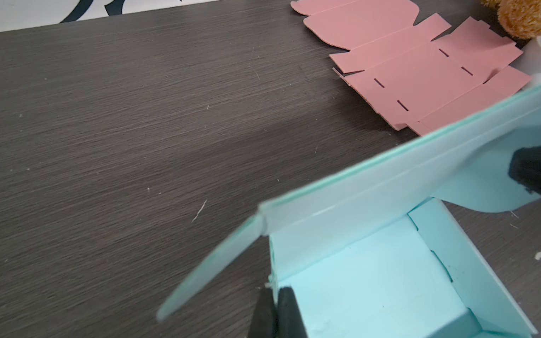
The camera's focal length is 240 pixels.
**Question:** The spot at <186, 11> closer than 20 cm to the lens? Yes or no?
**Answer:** No.

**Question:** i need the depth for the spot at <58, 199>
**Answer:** Approximately 22.9 cm.

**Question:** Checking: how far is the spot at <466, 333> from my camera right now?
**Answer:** Approximately 18.9 cm.

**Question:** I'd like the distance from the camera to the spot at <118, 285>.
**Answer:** Approximately 19.8 cm.

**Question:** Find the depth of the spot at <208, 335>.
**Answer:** Approximately 18.6 cm.

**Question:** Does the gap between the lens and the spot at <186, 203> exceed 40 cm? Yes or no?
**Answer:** No.

